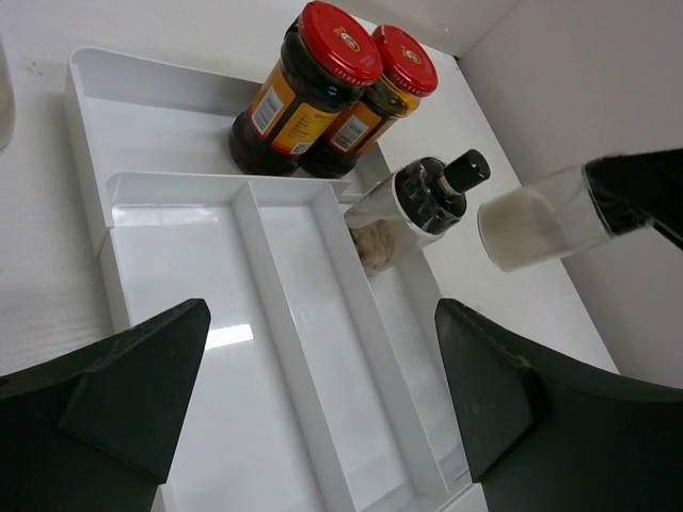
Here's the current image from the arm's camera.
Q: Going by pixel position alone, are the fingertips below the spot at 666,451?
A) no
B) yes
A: A
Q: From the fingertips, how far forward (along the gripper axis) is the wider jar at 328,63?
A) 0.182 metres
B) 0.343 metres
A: A
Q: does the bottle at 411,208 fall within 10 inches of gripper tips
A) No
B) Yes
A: B
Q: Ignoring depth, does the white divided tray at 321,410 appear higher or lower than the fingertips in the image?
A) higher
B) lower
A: B
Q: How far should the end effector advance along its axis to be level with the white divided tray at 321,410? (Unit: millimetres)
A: 15 millimetres
